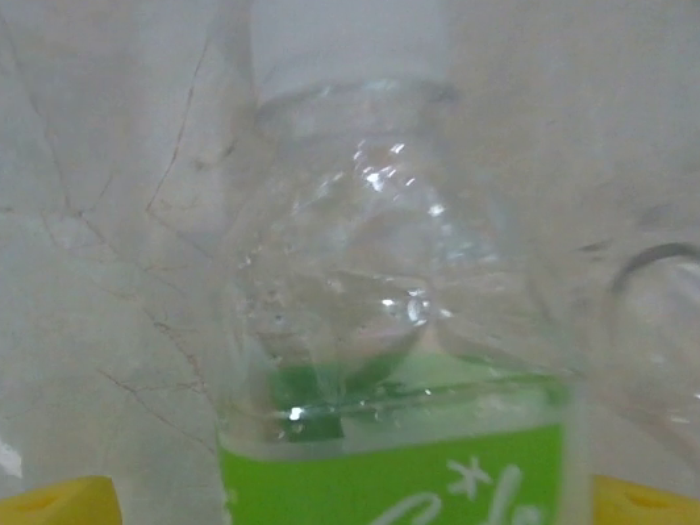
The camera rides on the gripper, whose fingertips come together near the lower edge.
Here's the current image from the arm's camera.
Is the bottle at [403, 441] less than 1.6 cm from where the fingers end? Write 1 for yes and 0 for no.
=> 0
